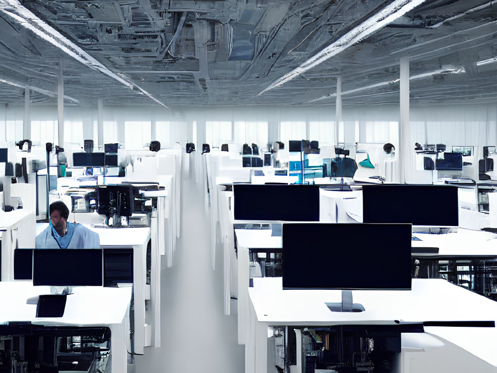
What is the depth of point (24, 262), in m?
3.727
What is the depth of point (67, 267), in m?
3.551
